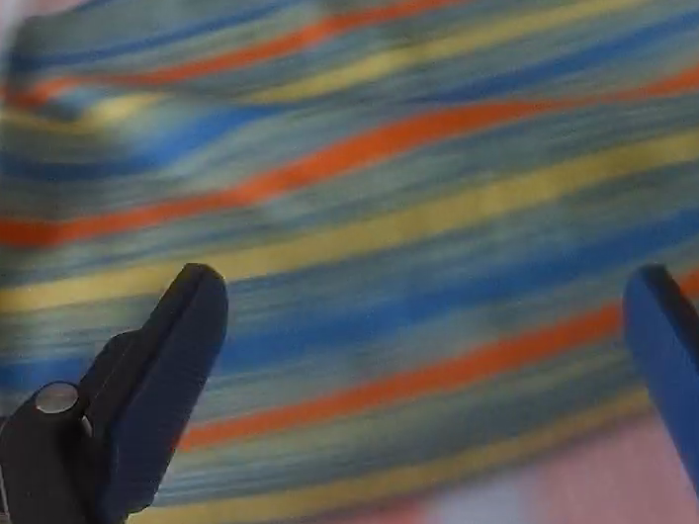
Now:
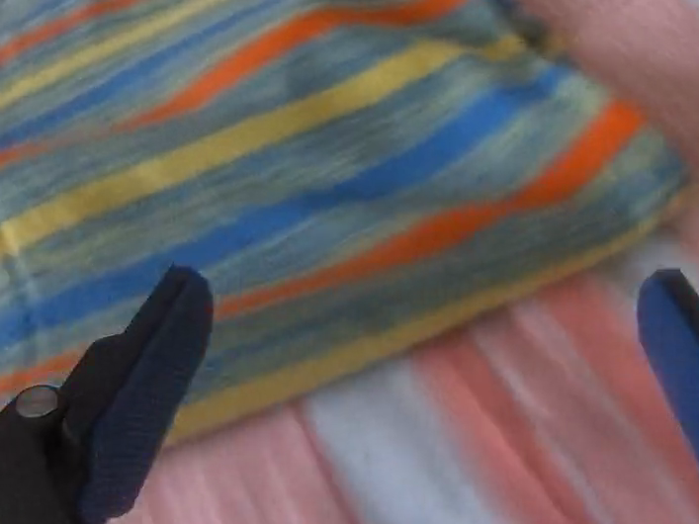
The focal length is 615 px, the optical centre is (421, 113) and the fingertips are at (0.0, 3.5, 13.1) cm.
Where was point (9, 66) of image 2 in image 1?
[451, 11]
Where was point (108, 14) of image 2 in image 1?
out of view
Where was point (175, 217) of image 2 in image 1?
[692, 186]
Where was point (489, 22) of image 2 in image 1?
out of view
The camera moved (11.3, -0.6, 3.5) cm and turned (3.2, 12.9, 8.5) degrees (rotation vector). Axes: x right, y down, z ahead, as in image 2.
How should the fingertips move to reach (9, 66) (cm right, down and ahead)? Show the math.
In image 1: (451, 11)
Lens distortion: too large to triangulate
Depth by eye ≈ 20.0 cm
Right of the camera ≈ -16.0 cm
Down from the camera ≈ -1.8 cm
Offset = (right, down, depth) − fingertips = (-16.0, -1.8, 20.0) − (0.0, 3.5, 13.1) = (-16.0, -5.3, 6.9) cm
Between the fingers? no
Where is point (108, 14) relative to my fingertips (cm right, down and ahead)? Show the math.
In image 1: out of view, so can't triangulate
Depth by eye ≈ 21.4 cm
Right of the camera ≈ -12.1 cm
Down from the camera ≈ -3.8 cm
Offset = (right, down, depth) − fingertips = (-12.1, -3.8, 21.4) − (0.0, 3.5, 13.1) = (-12.1, -7.3, 8.3) cm
Between the fingers? no
